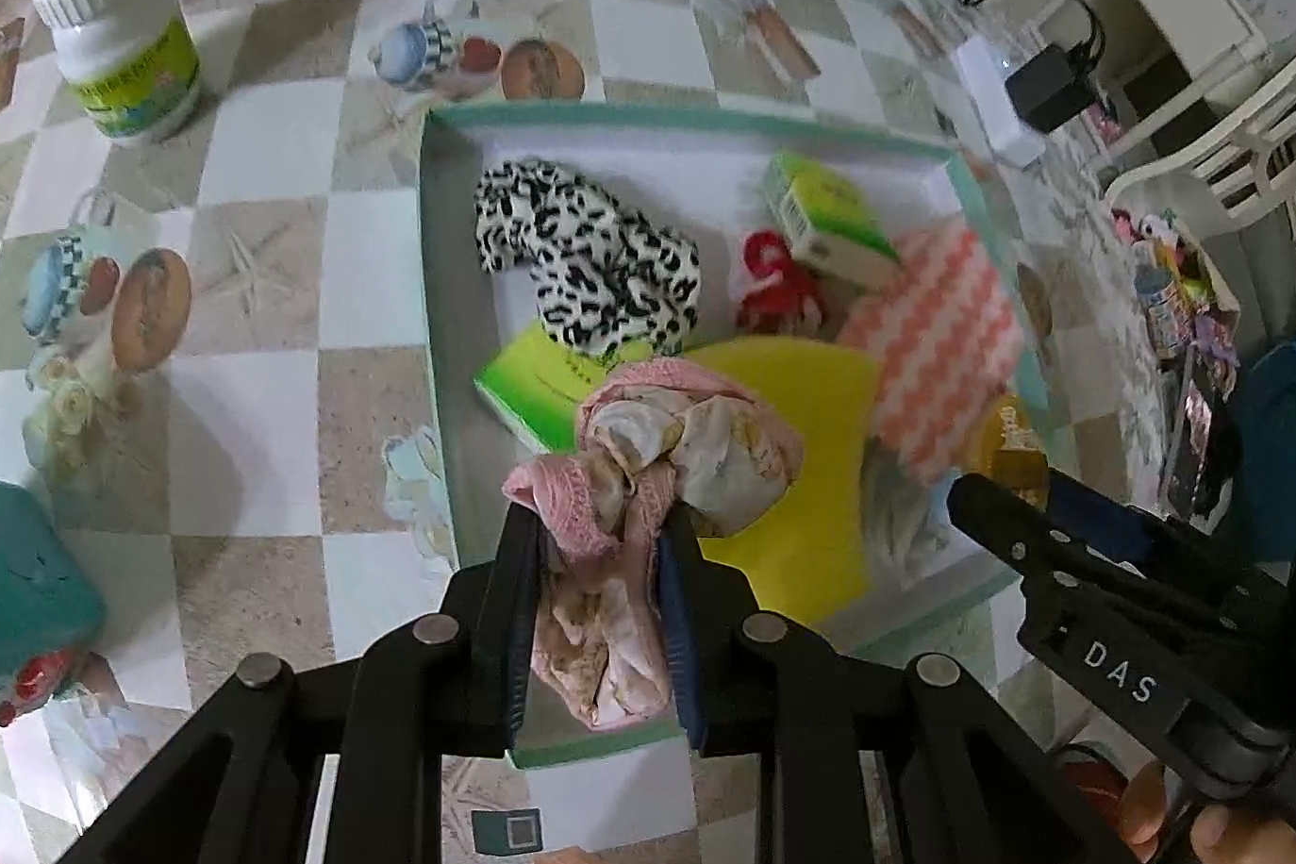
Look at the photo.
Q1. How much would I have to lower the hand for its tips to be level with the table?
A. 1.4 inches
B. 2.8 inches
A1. B

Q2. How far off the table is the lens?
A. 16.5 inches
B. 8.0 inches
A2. B

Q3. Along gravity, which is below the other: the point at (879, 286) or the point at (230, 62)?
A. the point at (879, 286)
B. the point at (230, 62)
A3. B

